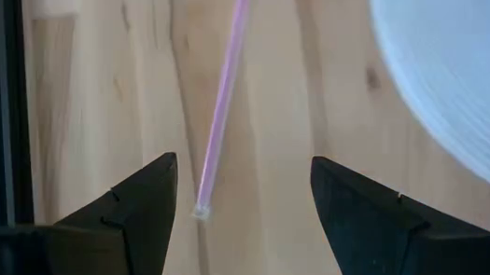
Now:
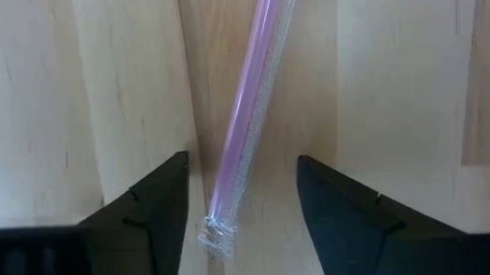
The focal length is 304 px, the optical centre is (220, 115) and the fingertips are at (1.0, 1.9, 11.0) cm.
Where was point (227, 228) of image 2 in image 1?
[206, 210]
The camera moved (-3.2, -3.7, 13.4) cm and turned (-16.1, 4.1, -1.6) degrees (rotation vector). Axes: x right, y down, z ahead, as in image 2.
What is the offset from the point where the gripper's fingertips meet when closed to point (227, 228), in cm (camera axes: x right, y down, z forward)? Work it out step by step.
In image 1: (206, 210)
Lens distortion: small
Without the rotation = (206, 210) rotated by (16.1, -4.1, 1.6) degrees = (184, 121)
Shift in y = 121 - 228 = -107 px
Pixels from centre = 121 - 115 = 6 px
Depth = (focal length * move down - pixels from centre * move ahead) / shift = (304 * (-3.7) - 6 * 13.4) / (-107) = (-1124.8 - 80.4) / (-107) = -1205.2 / (-107) = 11.3 cm
Right of the camera = (x - centre x) * depth / focal length = (227 - 220) * 11.3 / 304 = 0.3 cm
Down from the camera = (y - centre y) * depth / focal length = (228 - 115) * 11.3 / 304 = 4.2 cm
From the fingertips = (right, down, depth) - fingertips = (0.3, 4.2, 11.3) - (1.0, 1.9, 11.0) = (-0.7, 2.3, 0.3) cm
Between the fingers? no
